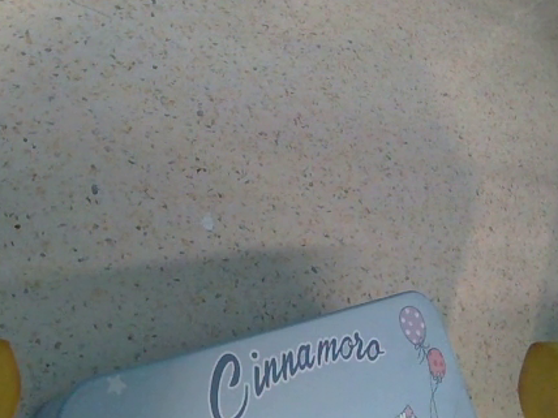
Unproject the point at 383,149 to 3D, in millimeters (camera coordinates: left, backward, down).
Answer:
(-79, -388, -46)

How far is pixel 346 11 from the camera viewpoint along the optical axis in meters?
0.429

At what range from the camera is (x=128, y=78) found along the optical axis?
0.290 m

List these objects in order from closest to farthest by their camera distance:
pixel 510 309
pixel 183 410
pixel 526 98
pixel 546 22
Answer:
pixel 183 410 → pixel 510 309 → pixel 526 98 → pixel 546 22

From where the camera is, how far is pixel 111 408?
15.5cm

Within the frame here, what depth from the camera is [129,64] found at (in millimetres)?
294

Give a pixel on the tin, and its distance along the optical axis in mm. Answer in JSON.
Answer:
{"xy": [364, 392], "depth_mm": 206}

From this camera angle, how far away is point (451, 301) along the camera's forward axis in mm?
366

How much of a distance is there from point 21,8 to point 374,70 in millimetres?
268

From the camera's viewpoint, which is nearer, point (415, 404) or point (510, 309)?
point (415, 404)

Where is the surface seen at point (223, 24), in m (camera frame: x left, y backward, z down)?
(0.039, -0.347, -0.129)

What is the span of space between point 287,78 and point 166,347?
20.5 cm

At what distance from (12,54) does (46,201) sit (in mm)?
85

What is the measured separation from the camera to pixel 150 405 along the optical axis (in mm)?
161

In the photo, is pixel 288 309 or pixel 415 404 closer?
pixel 415 404

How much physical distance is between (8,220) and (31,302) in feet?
0.130

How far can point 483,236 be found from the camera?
413 millimetres

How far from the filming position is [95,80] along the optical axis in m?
0.278
